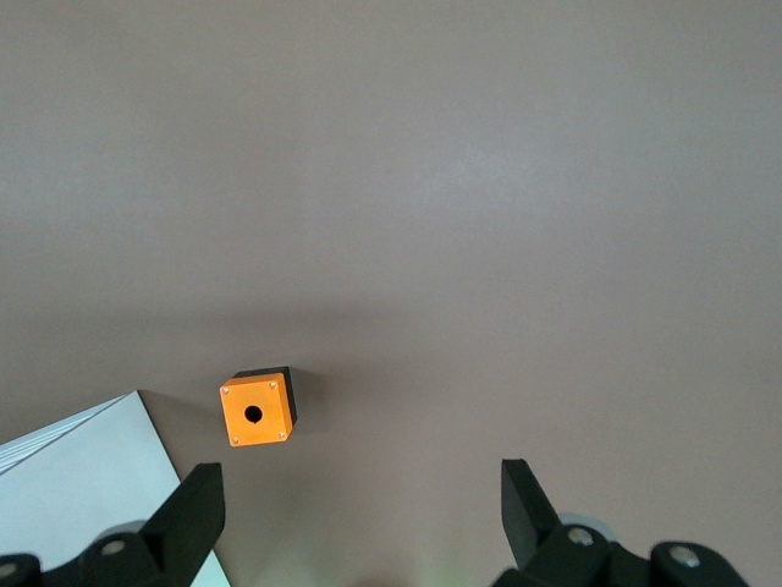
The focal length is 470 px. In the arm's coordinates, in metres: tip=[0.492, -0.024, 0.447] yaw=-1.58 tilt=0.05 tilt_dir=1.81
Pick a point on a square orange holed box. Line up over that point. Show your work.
Square orange holed box: pixel (259, 406)
Going straight down, the gripper lands at: (397, 296)
Gap right in the picture ≈ -0.168 m
Gap up in the picture ≈ -0.124 m
Picture right, in the arm's axes = (cos(yaw), sin(yaw)) = (cos(-1.58), sin(-1.58)) = (-0.009, -1.000)
Picture up, in the arm's axes = (-sin(yaw), cos(yaw)) = (1.000, -0.009)
Move = gap right × picture right + gap up × picture up = -0.168 × (-0.009, -1.000) + (-0.124) × (1.000, -0.009) = (-0.122, 0.169) m
Goal = tip + move = (0.492, -0.024) + (-0.122, 0.169) = (0.370, 0.145) m
Distance to move = √((-0.122)² + 0.169²) = 0.208 m
Lined up to begin with (within 0.02 m)? 0.208 ≥ 0.02, so no
